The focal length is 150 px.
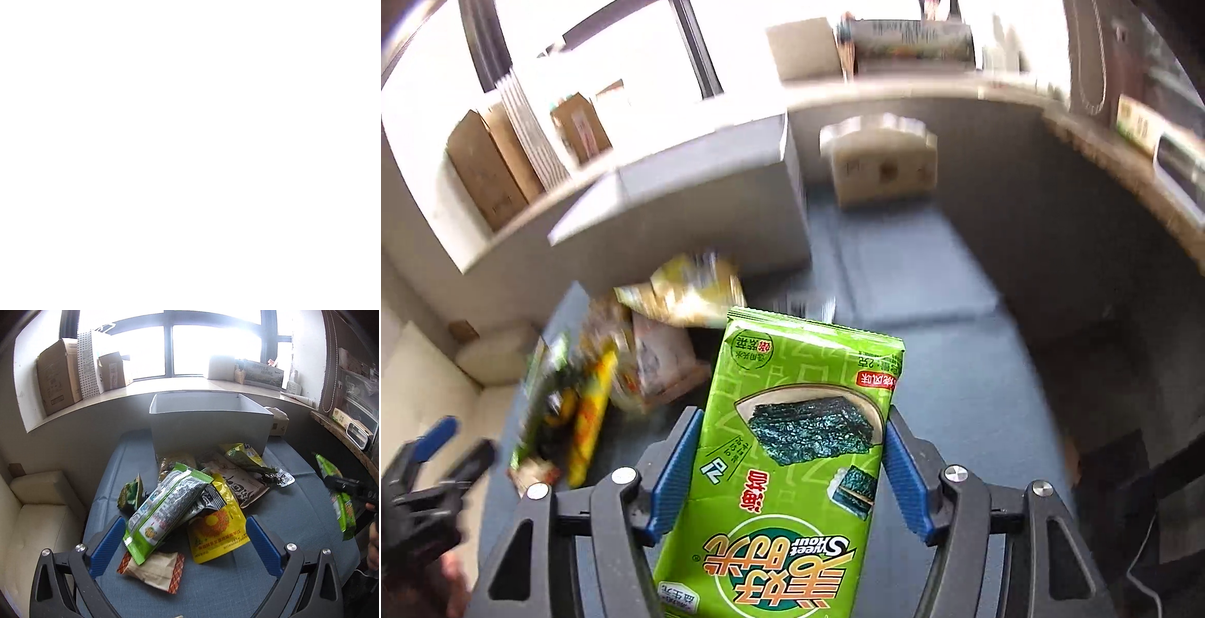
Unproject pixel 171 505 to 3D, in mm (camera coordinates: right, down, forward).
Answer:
(-20, 40, 184)

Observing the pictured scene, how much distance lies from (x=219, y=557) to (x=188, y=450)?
22.9 centimetres

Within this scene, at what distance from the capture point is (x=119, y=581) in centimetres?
14.7

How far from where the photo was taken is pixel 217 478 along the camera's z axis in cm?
24.2

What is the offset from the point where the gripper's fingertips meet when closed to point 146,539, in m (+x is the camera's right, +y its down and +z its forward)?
(-0.052, 0.048, 0.037)

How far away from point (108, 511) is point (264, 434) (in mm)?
388

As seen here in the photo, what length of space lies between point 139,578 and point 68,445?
59.0 cm

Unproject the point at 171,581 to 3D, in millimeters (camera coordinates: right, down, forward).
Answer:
(-19, 133, 145)

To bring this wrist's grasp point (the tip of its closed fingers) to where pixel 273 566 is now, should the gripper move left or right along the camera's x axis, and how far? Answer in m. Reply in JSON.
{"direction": "right", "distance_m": 0.051}

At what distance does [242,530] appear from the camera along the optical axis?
6.80 inches

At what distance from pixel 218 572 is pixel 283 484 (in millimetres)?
226

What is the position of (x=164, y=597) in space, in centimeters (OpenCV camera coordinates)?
(-2.9, 16.0, 13.7)

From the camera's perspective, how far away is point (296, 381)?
20.76 inches

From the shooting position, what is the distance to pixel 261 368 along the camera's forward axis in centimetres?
58.9

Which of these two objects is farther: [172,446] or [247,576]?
[172,446]

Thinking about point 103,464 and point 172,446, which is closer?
point 172,446

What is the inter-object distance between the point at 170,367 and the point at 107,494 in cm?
89.8

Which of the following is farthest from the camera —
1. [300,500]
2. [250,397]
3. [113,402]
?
[250,397]

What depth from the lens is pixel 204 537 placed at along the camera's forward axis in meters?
0.188

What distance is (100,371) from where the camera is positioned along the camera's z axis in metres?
0.515

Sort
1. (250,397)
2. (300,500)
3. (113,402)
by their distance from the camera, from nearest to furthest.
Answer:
(300,500) < (113,402) < (250,397)

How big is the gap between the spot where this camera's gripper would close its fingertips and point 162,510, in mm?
64

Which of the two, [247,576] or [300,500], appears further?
[300,500]

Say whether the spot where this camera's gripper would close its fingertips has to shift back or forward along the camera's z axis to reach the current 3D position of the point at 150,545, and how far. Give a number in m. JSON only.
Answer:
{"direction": "forward", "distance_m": 0.033}

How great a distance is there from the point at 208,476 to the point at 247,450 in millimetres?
141

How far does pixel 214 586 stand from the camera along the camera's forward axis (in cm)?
14.8

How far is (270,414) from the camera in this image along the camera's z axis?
282 millimetres
